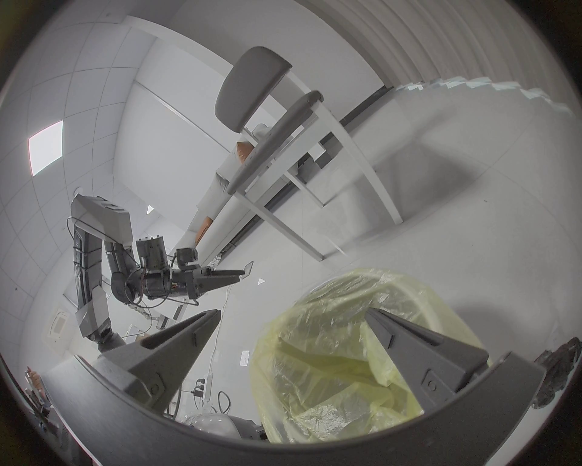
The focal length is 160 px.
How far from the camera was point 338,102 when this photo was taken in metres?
1.522

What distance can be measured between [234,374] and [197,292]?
675mm

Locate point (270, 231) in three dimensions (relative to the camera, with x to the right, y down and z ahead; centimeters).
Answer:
(-17.4, -0.7, 134.0)

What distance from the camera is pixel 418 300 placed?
0.114 metres

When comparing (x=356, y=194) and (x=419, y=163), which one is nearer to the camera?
(x=419, y=163)

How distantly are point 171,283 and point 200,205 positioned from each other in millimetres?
2327

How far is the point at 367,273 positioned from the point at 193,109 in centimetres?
268.5

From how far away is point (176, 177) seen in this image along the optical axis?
2.224 m

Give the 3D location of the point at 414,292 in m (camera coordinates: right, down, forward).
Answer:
(0.120, 0.058, 0.122)

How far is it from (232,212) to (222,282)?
1.482 metres

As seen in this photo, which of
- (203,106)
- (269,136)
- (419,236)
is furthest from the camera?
(203,106)

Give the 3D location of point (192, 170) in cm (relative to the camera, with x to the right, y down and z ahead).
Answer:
(-156.8, -99.6, 215.0)

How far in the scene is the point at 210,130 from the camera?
1810 millimetres

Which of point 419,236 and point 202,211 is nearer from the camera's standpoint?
point 419,236

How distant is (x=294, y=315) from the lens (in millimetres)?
221

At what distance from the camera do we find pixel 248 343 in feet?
2.125

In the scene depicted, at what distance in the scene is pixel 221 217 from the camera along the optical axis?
171.8 centimetres

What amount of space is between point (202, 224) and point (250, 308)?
2.141 meters

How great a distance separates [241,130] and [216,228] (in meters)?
1.364

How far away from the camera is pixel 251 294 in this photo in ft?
3.043

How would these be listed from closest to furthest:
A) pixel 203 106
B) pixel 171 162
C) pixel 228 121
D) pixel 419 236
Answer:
pixel 419 236 → pixel 228 121 → pixel 203 106 → pixel 171 162

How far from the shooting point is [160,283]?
0.789ft

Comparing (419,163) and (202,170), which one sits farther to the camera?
(202,170)
